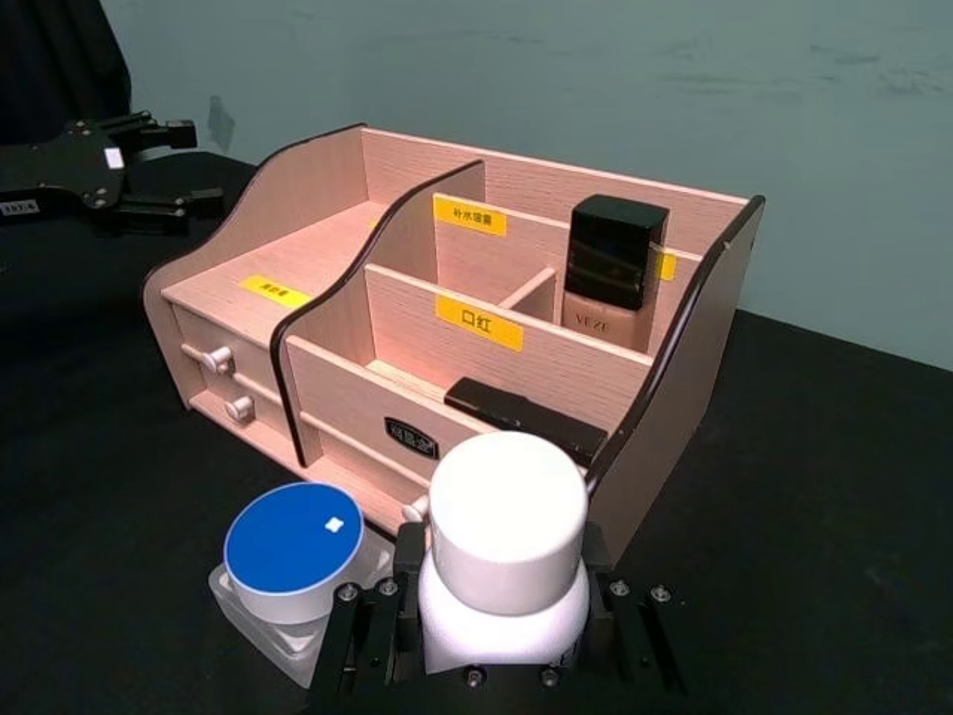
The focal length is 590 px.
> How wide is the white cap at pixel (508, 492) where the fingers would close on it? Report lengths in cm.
3.0
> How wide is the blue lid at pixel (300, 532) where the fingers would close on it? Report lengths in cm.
5.3
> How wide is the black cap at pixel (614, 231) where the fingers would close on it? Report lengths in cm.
3.6
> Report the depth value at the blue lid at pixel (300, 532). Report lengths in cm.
23.0
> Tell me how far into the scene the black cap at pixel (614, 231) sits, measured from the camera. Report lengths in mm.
247
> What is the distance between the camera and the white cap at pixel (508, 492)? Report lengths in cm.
12.3
